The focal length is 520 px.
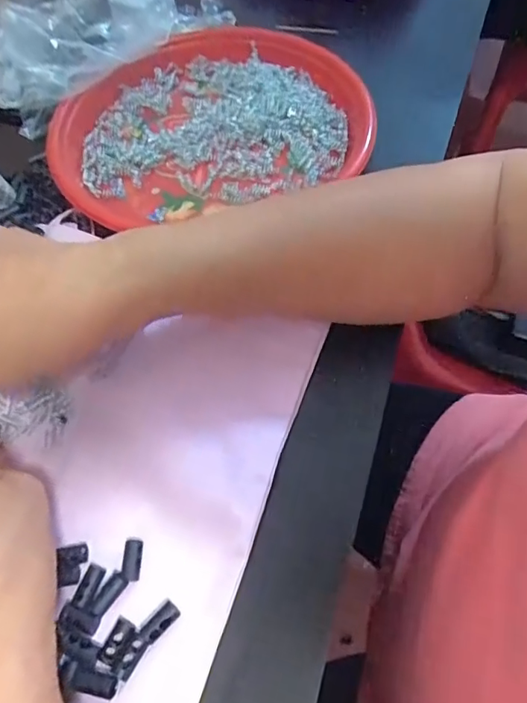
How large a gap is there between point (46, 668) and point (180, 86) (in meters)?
0.41

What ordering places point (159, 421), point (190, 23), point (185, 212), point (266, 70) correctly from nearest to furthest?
point (159, 421) < point (185, 212) < point (266, 70) < point (190, 23)

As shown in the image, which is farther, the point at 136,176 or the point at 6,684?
the point at 136,176

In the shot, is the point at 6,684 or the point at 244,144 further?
the point at 244,144

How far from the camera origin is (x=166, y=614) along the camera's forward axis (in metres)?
0.25

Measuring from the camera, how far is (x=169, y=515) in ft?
0.90

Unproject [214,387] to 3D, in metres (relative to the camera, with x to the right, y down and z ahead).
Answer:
(-0.027, 0.019, 0.288)

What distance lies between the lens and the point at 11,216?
36.5 cm

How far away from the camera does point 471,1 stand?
0.60 m

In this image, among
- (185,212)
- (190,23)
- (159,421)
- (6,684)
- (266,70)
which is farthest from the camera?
(190,23)

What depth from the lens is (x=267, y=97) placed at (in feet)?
1.30

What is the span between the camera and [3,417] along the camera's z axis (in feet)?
1.03

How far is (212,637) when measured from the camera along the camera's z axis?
24.9 cm

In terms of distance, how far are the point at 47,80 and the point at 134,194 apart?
113mm

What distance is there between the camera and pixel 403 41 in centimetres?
65.6

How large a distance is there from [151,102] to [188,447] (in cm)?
30.0

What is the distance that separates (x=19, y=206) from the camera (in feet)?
1.22

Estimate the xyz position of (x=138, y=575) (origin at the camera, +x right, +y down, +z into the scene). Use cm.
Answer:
(-6.2, 11.0, 26.4)

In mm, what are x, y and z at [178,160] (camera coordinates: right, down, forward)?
(-65, -145, 385)

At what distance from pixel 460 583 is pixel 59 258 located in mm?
265

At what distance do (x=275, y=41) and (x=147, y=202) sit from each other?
0.18 m

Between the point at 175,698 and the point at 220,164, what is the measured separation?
32.6 cm

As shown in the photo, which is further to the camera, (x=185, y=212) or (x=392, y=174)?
(x=185, y=212)
